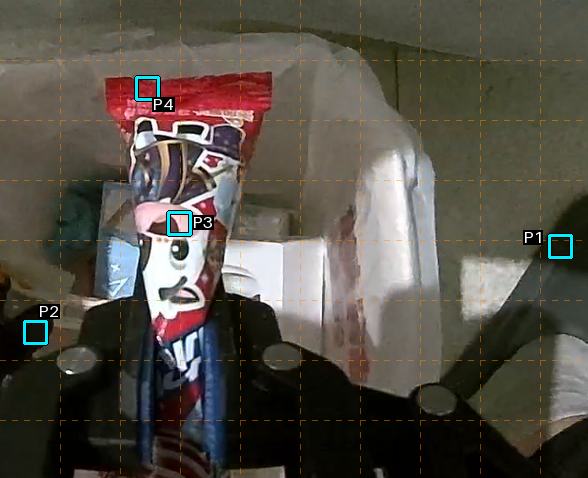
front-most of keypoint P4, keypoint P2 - keypoint P4
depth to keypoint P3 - 97 mm
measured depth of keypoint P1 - 379 mm
